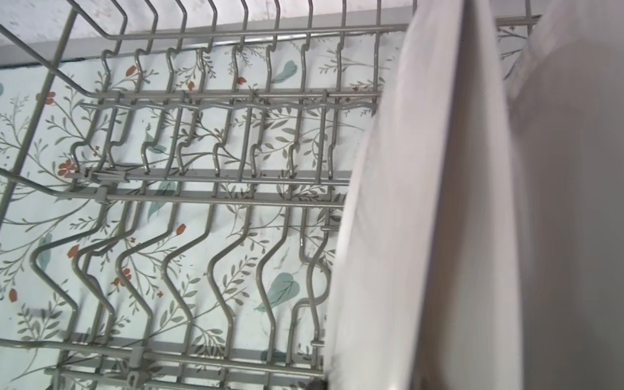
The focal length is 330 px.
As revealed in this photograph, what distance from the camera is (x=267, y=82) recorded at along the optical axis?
277mm

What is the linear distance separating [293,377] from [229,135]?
0.172m

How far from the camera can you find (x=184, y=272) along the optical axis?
0.790 feet

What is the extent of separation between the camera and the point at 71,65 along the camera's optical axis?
0.329 m

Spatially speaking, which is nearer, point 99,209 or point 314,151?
point 314,151

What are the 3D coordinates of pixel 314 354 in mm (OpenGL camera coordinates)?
(2, -95, -206)

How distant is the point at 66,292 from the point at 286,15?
0.870 ft

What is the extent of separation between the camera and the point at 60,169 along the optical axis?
0.292 m

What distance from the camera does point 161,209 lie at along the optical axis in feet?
0.850

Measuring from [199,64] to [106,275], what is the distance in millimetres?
172

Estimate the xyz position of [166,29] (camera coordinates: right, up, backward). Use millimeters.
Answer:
(-127, 137, -314)

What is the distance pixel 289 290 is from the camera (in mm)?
222

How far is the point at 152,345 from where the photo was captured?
0.228m

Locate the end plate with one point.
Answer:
(379,258)

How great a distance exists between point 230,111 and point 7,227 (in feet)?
0.638

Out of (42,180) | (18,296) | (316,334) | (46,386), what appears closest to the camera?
(316,334)

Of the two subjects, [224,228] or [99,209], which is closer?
[224,228]

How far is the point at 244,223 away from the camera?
0.796ft
